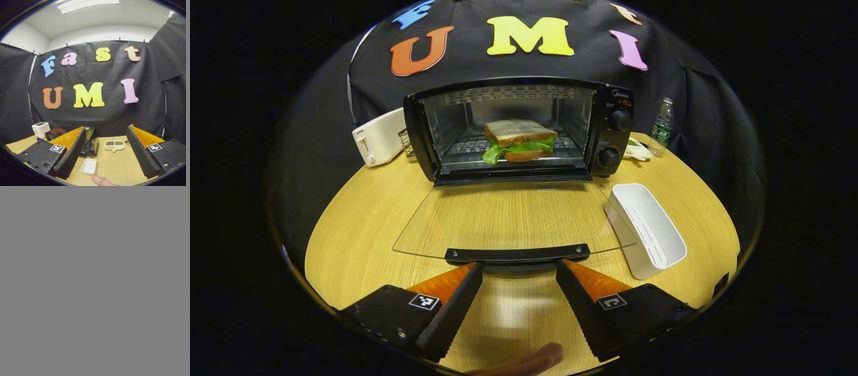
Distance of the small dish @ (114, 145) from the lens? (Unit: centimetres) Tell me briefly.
It's roughly 53.4cm from the lens.
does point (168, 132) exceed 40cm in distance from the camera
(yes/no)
yes
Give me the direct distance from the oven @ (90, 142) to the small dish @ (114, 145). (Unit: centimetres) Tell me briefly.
That's roughly 28.5cm.
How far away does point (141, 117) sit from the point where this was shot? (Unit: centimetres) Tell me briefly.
Around 78.2cm.
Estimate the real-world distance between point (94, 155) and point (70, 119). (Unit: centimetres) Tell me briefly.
Roughly 58.3cm in a straight line.
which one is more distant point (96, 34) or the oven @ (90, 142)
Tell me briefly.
Probably point (96, 34).
